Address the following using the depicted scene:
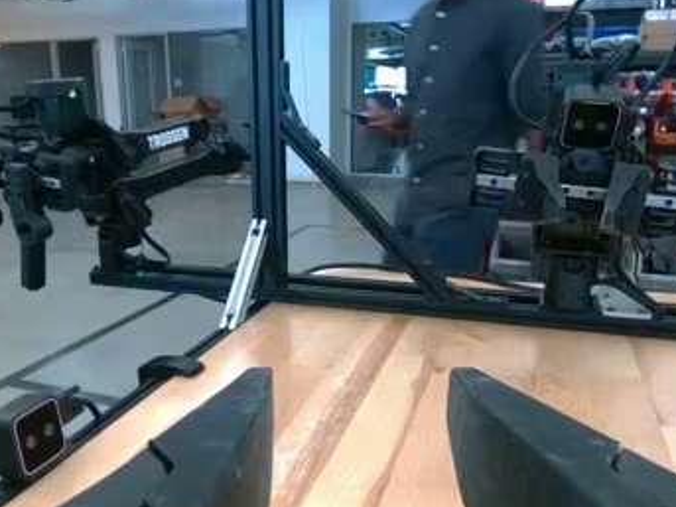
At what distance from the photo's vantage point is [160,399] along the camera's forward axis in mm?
552

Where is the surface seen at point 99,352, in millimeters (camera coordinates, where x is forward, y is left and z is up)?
(2796, 1085, -448)

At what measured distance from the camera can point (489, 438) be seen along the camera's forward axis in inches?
3.42

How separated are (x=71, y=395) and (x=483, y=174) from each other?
0.399 metres

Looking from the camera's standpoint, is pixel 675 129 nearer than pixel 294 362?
No

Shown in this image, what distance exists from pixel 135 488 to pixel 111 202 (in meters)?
0.848

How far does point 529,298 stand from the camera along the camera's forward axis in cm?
78.6

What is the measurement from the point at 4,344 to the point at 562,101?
2.956m

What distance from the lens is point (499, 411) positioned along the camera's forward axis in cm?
8.7

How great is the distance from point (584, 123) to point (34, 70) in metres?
5.630

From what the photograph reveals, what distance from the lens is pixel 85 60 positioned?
5251mm

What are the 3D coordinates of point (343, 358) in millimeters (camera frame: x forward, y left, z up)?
(649, -5, -108)

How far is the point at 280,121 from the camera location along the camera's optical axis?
2.529 ft

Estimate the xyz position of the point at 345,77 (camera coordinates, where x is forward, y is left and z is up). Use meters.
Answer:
(5.337, -0.055, 1.449)

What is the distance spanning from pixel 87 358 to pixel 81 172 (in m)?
2.156

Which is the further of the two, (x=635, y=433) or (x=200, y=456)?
(x=635, y=433)

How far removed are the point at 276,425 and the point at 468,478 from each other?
43.5 centimetres

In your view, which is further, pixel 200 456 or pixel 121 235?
pixel 121 235

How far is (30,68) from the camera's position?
206.31 inches

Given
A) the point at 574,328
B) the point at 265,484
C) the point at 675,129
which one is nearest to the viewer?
the point at 265,484

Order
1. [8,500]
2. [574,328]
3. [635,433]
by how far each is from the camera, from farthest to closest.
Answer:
1. [574,328]
2. [635,433]
3. [8,500]

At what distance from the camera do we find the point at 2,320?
124.49 inches

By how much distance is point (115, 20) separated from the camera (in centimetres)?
521.3
